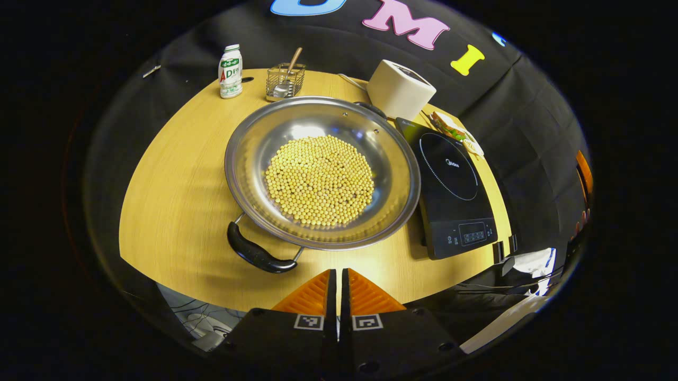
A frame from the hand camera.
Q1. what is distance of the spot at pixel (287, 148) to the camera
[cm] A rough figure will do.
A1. Around 26 centimeters

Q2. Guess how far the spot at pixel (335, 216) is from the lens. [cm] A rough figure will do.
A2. Around 23 centimeters

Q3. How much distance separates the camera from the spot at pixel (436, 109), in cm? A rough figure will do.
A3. Around 62 centimeters

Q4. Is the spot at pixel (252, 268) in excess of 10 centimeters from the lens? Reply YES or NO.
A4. YES

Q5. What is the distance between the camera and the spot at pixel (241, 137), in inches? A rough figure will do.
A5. Around 7 inches

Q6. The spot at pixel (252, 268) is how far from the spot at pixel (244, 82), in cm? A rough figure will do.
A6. Around 59 centimeters

